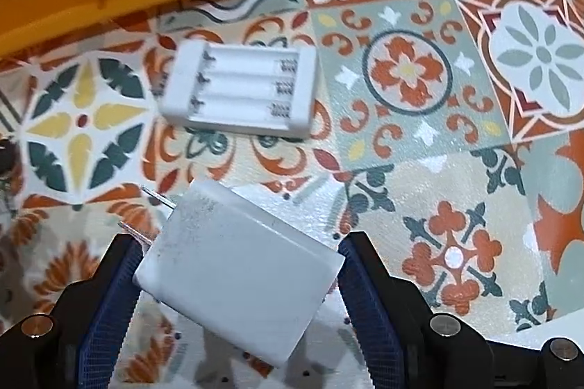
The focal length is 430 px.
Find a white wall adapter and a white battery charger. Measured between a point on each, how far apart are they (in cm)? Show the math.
White wall adapter: pixel (241, 275), depth ≈ 10.4 cm
White battery charger: pixel (239, 91), depth ≈ 21.9 cm
Offset across the image ≈ 5.7 cm
Depth offset = 21.9 - 10.4 = 11.5 cm
Straight-line distance = sqrt(offset across the image^2 + depth offset^2) = sqrt(5.7^2 + 11.5^2) = 12.8 cm
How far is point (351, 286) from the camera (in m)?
0.101
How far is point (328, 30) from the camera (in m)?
0.236
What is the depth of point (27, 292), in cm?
19.9
